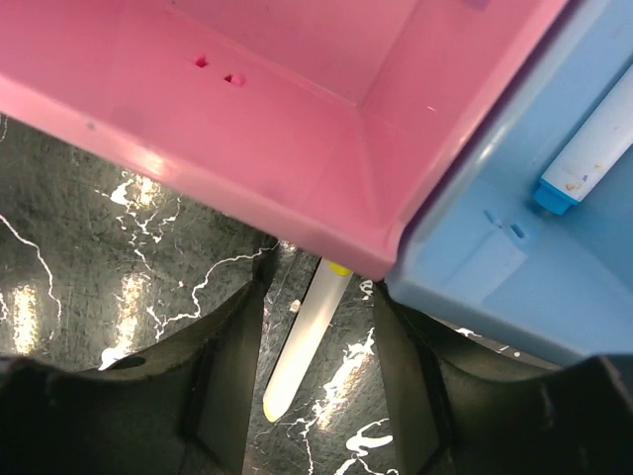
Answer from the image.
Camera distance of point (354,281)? 150 millimetres
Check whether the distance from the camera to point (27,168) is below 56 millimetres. Nope
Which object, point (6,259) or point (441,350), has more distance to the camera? Point (6,259)
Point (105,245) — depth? 144 millimetres
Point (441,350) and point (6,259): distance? 162 millimetres
